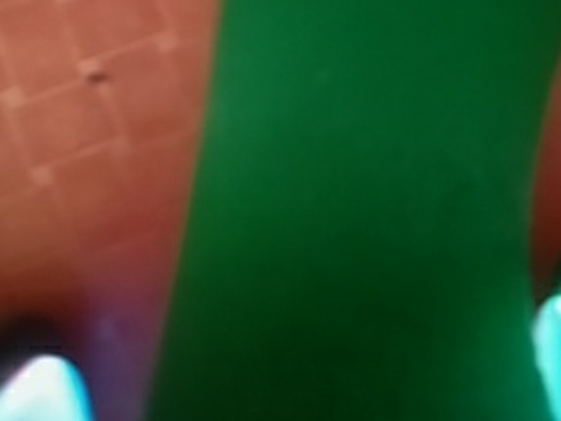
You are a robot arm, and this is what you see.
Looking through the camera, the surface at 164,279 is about 3 inches away.
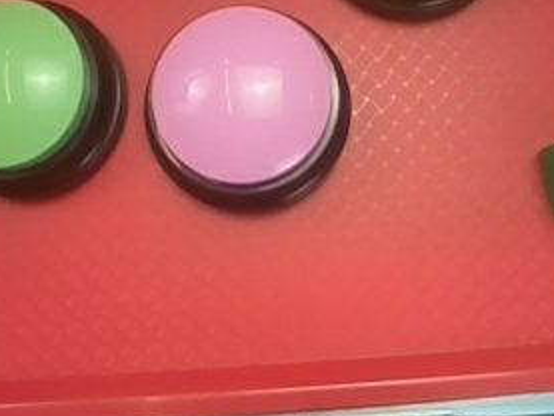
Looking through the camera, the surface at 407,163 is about 11 inches away.
